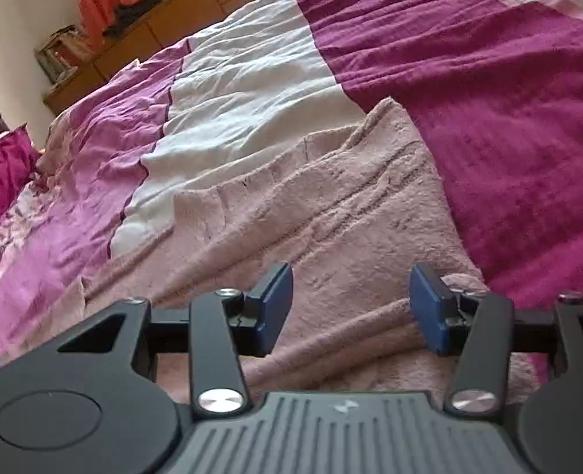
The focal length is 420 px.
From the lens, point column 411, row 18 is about 39.8 centimeters away.
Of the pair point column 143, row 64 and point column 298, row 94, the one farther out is point column 143, row 64.
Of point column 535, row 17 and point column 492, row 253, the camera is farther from point column 535, row 17.
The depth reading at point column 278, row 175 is 30.3 centimeters.
